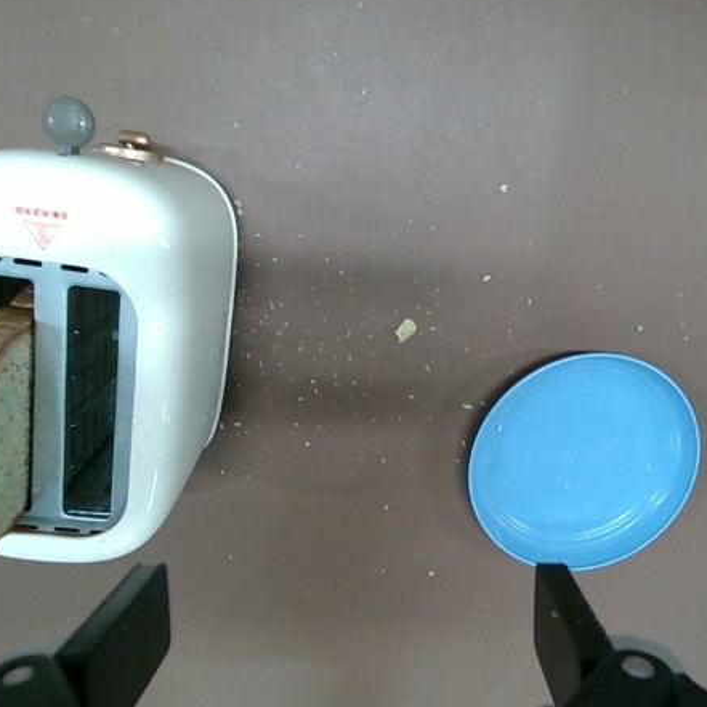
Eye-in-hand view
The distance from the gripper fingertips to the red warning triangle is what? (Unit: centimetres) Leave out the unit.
23.3
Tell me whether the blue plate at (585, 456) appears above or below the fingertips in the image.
above
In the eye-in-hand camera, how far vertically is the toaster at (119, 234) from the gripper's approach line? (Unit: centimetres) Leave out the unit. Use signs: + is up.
+10.2
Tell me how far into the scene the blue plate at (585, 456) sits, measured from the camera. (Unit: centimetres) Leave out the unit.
53.0
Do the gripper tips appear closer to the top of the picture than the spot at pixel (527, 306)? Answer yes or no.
no
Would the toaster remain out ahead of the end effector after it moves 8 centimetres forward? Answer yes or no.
yes
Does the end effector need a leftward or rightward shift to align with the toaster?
left
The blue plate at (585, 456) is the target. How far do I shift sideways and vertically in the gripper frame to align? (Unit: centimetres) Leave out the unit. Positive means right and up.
[+17.4, -6.7]
